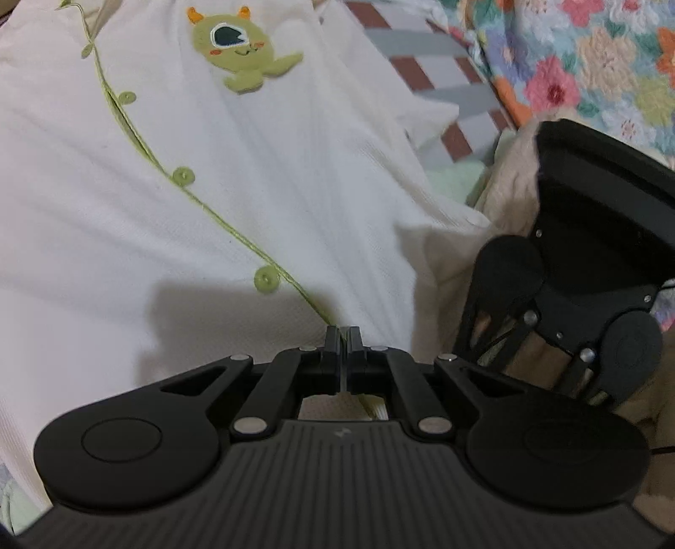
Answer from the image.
the striped cloth near [443, 85] or point [89, 313] in front - Point [89, 313]
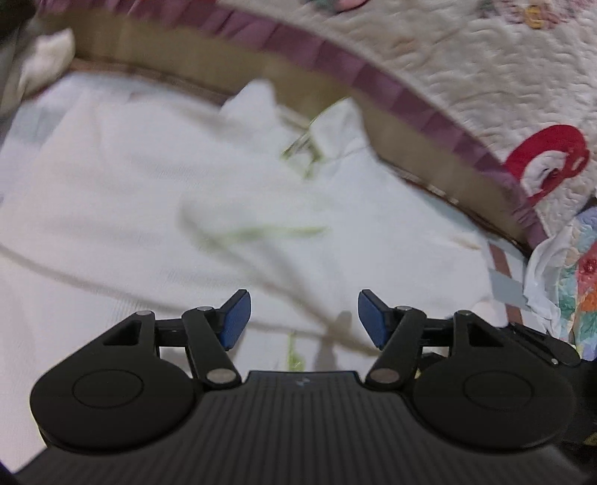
the quilted cream bedcover near [466, 75] or the white garment near [157, 209] in front - The white garment
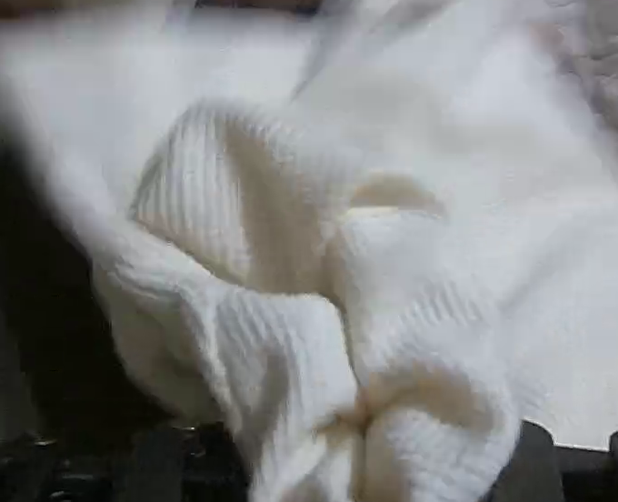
point [582, 485] or point [560, 16] in front - Point [582, 485]
